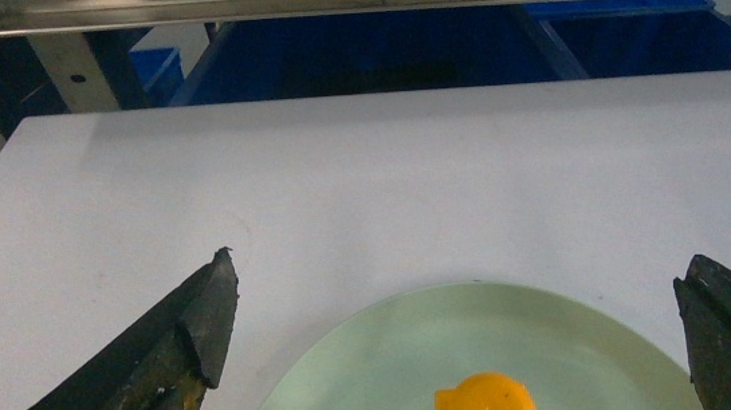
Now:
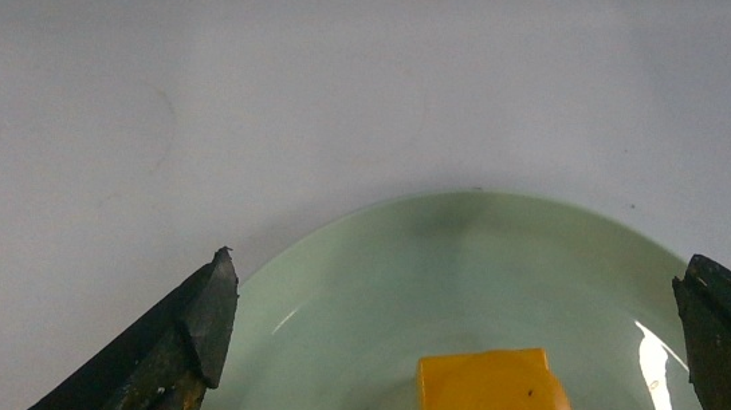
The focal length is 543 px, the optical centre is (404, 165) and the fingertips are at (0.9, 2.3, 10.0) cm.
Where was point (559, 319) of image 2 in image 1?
[548, 384]
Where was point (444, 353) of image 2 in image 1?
[450, 388]
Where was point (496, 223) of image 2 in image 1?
[494, 308]
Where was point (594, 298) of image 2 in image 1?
[576, 368]
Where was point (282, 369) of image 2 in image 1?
out of view
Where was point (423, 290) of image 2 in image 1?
[438, 361]
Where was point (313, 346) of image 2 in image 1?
[354, 406]
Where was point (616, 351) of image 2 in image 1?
out of view
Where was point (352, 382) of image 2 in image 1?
out of view
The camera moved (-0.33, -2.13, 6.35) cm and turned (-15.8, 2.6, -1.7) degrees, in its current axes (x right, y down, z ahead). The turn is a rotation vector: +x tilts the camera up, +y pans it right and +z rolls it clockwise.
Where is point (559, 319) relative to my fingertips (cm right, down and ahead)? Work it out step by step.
Same point in image 1: (548, 384)
Lens distortion: small
With the camera's turn undone = (548, 384) rotated by (15.8, -2.6, 1.7) degrees = (509, 226)
Disparity in y = 226 − 319 = -93 px
Pixels from centre = 226 − 165 = 61 px
Depth = (focal length × move down − pixels from centre × move ahead) / disparity = (543 × (-2.13) − 61 × 6.35) / (-93) = (-1156.59 − 387.35) / (-93) = -1543.94 / (-93) = 16.6 cm
Right of the camera = (x − centre x) × depth / focal length = (559 − 404) × 16.6 / 543 = 4.7 cm
Down from the camera = (y − centre y) × depth / focal length = (319 − 165) × 16.6 / 543 = 4.7 cm
Offset = (right, down, depth) − fingertips = (4.7, 4.7, 16.6) − (0.9, 2.3, 10.0) = (3.8, 2.4, 6.6) cm
Would the fingertips close on that exact spot? no
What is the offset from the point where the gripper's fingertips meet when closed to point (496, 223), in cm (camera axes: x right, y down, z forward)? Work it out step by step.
Same point in image 1: (494, 308)
Lens distortion: small
With the camera's turn undone = (494, 308) rotated by (15.8, -2.6, 1.7) degrees = (464, 157)
Disparity in y = 157 − 223 = -66 px
Pixels from centre = 157 − 165 = -8 px
Depth = (focal length × move down − pixels from centre × move ahead) / disparity = (543 × (-2.13) − (-8) × 6.35) / (-66) = (-1156.59 − (-50.8)) / (-66) = -1105.79 / (-66) = 16.8 cm
Right of the camera = (x − centre x) × depth / focal length = (496 − 404) × 16.8 / 543 = 2.8 cm
Down from the camera = (y − centre y) × depth / focal length = (223 − 165) × 16.8 / 543 = 1.8 cm
Offset = (right, down, depth) − fingertips = (2.8, 1.8, 16.8) − (0.9, 2.3, 10.0) = (1.9, -0.5, 6.8) cm
Would the fingertips close on that exact spot? no
